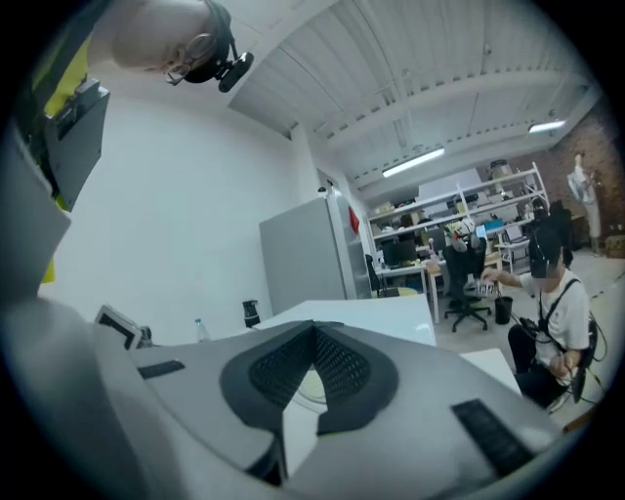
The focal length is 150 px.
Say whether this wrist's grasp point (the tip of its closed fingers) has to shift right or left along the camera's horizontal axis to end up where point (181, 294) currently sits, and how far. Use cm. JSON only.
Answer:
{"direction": "left", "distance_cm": 66.6}

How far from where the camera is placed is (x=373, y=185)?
341.2 centimetres

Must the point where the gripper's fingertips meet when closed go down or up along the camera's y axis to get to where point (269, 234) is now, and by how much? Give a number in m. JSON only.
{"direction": "up", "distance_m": 0.135}

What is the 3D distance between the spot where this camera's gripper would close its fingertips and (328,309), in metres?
0.386

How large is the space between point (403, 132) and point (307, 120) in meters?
1.635

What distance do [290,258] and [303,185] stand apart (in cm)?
103.2

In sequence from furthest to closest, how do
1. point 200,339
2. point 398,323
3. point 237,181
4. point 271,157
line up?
point 271,157
point 237,181
point 200,339
point 398,323

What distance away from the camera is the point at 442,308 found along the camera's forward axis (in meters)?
1.800

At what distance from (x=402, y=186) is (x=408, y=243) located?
5.066ft

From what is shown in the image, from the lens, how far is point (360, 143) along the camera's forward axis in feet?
6.964

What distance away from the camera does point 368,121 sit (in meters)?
1.564

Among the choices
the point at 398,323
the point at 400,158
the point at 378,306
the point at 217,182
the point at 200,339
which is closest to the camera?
the point at 398,323

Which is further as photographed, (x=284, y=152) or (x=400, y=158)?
(x=400, y=158)

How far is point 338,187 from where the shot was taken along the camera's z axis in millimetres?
1847

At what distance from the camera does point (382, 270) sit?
102.62 inches

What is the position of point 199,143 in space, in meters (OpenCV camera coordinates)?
(-0.818, -0.750, 0.760)

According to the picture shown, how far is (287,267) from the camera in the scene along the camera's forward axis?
82.0 cm

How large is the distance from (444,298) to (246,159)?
3503mm

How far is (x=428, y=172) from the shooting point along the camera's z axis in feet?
8.588

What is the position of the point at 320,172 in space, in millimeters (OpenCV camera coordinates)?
(71, -842, 1536)

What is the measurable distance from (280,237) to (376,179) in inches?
126.03

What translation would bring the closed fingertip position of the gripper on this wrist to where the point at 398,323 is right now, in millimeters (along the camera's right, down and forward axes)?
(183, 105, 158)

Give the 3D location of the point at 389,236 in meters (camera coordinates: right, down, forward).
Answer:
(1.758, -0.264, 3.251)

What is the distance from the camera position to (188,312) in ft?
1.911

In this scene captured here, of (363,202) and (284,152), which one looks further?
(363,202)

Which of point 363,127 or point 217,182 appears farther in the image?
point 363,127

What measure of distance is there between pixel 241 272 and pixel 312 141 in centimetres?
169.1
